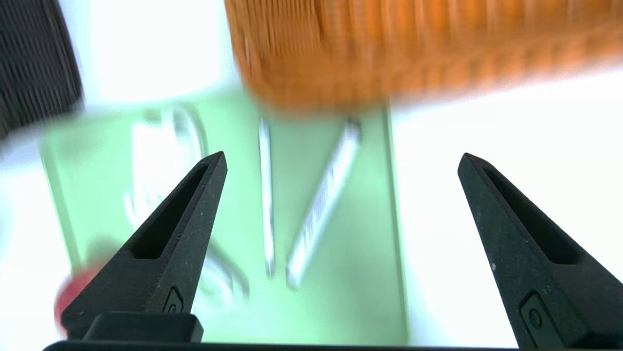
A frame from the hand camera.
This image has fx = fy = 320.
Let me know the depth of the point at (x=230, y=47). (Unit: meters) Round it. 0.28 m
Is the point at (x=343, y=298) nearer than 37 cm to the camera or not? yep
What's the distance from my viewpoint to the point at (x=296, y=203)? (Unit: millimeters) 290 mm
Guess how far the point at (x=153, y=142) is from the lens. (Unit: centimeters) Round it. 28 cm
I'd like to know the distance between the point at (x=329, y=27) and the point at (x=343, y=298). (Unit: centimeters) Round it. 24 cm
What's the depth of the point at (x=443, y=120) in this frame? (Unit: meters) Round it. 0.25 m
